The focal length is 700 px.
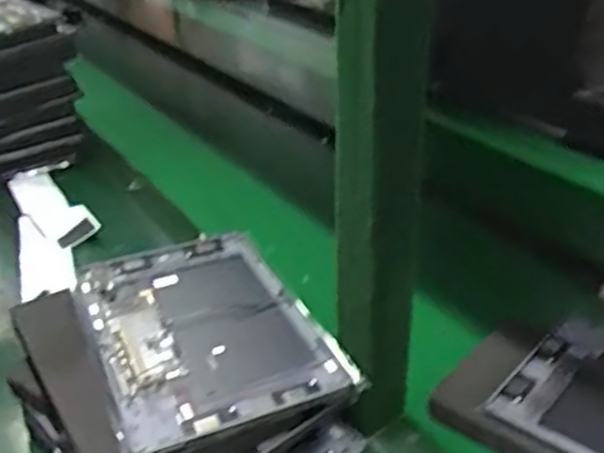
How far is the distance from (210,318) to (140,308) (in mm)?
62

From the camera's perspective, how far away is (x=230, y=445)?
1.602 feet

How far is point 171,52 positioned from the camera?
5.744 feet

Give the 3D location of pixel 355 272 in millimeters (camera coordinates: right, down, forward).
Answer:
(37, 32, 486)

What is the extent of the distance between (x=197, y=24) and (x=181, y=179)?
3.228 feet

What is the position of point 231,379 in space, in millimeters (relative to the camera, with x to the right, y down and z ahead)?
(-53, 115, 528)

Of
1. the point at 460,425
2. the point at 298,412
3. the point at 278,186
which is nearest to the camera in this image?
the point at 298,412

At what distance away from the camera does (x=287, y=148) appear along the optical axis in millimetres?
1284

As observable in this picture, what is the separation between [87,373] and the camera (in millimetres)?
538

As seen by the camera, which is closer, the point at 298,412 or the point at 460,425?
the point at 298,412

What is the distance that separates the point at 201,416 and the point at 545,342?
32.6cm

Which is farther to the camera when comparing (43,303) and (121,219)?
(121,219)

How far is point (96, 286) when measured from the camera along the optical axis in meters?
0.630

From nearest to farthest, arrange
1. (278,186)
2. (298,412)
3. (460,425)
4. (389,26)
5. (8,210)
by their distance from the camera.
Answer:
(389,26), (298,412), (460,425), (8,210), (278,186)

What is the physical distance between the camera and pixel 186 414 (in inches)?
19.63

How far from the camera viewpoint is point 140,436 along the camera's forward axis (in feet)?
1.570

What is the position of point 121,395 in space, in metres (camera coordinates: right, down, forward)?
(-0.131, 0.123, 0.510)

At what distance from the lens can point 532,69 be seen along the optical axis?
135.2cm

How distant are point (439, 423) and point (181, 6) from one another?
1817 millimetres

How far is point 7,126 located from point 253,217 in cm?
51.9

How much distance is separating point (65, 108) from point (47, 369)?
55.4 cm

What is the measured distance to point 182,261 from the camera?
673 mm

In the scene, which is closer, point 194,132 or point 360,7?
point 360,7
